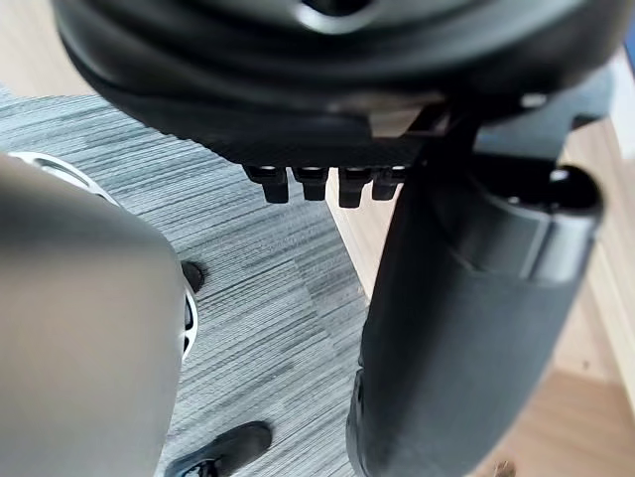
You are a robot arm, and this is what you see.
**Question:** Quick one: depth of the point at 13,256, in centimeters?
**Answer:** 9.1 centimeters

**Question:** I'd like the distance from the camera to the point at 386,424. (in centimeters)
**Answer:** 6.1 centimeters

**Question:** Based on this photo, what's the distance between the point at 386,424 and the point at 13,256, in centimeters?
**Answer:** 11.9 centimeters

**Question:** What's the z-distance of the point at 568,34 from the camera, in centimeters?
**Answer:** 3.9 centimeters

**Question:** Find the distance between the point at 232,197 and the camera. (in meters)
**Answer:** 0.579 meters

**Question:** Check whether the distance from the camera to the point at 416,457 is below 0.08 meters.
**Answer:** yes

